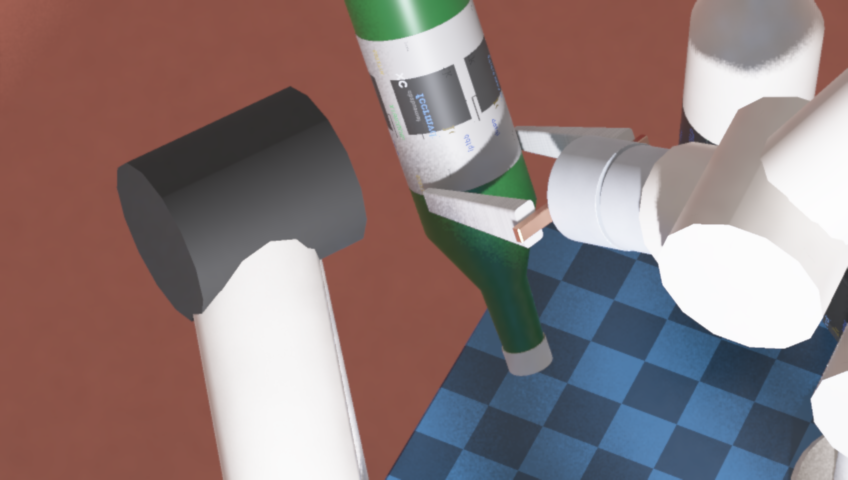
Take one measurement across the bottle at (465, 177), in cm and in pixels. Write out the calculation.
Actual span ≈ 7.5 cm
Edge pixels: (412, 196), (523, 157)
Span in pixels = sqrt((523 - 412)^2 + (196 - 157)^2) = 118 px
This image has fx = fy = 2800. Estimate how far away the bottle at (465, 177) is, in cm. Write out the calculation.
Depth = focal length * actual span / span in pixels = 2800 * 7.5 / 118 = 178.0 cm
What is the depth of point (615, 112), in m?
3.233
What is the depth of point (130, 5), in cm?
334.9
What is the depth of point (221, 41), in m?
3.310
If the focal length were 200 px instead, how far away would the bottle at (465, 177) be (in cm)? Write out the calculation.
Depth = focal length * actual span / span in pixels = 200 * 7.5 / 118 = 12.7 cm
